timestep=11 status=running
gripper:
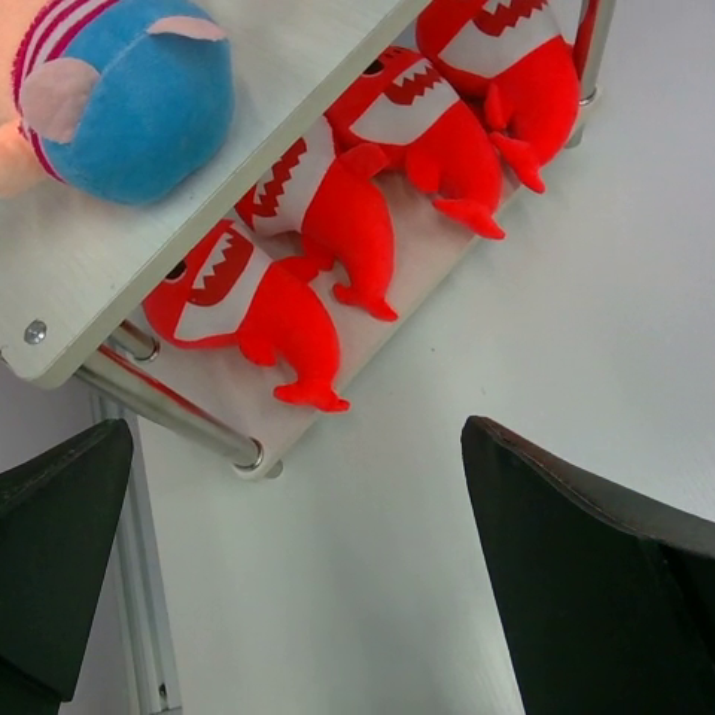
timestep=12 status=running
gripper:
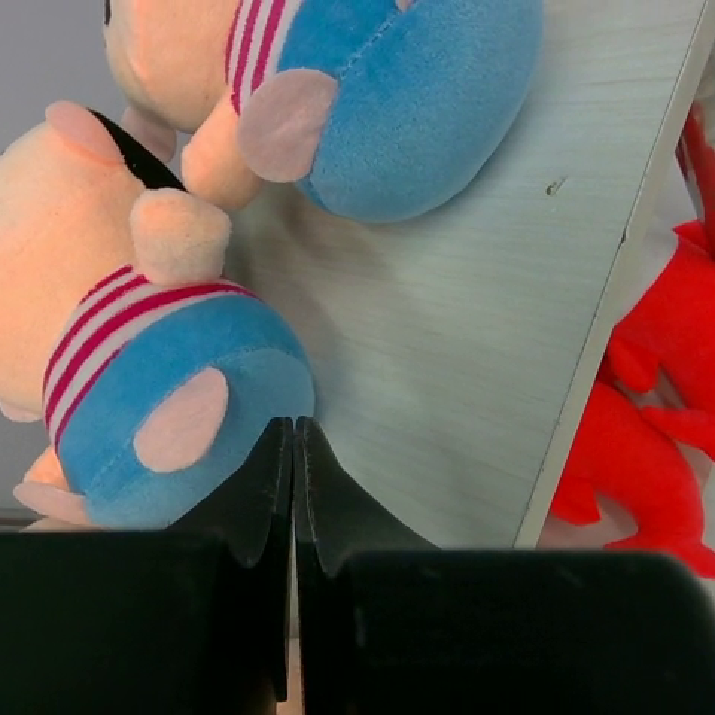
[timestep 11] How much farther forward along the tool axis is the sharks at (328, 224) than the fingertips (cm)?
34 cm.

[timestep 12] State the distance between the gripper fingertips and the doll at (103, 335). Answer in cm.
6 cm.

